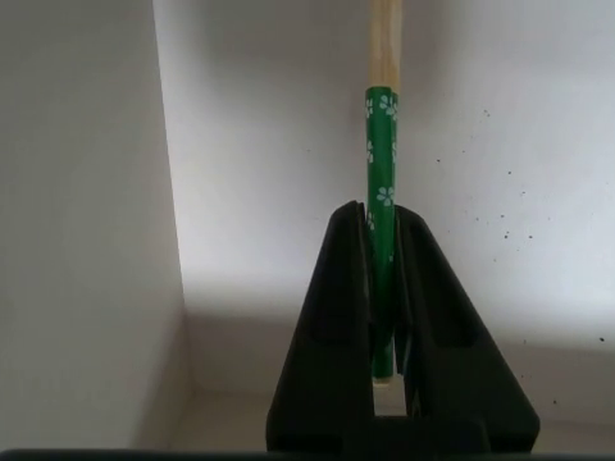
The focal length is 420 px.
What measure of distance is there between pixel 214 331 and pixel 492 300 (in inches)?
5.93

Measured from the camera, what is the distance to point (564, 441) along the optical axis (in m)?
0.216

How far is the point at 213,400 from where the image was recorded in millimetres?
247

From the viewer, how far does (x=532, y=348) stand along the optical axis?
215mm

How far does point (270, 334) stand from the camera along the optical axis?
23.7cm

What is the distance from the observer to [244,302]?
0.229 metres

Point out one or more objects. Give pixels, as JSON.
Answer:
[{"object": "chopstick", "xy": [381, 135]}, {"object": "drawer floor", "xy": [578, 192]}]

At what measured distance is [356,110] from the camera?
17.5 cm

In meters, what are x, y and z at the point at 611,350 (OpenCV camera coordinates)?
(0.163, 0.064, 0.209)

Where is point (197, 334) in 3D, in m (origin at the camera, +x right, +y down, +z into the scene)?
(-0.061, 0.059, 0.241)

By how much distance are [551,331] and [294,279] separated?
0.138m

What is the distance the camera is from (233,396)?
250mm

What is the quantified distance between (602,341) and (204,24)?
9.60 inches

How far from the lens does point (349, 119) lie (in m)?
0.177
